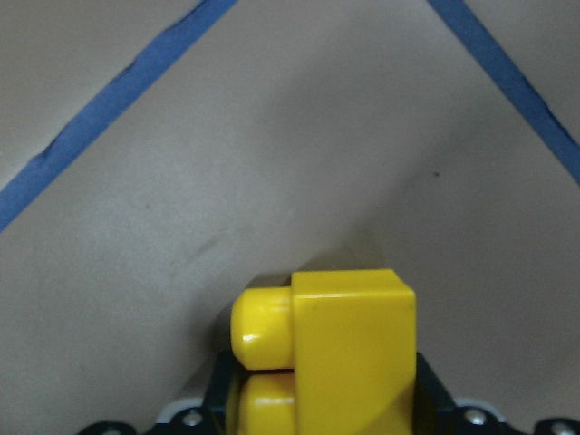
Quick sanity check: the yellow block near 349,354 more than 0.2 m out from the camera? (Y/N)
N
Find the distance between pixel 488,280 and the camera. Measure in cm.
About 15.8 cm
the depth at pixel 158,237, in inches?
About 5.9 in
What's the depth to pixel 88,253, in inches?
About 5.8 in
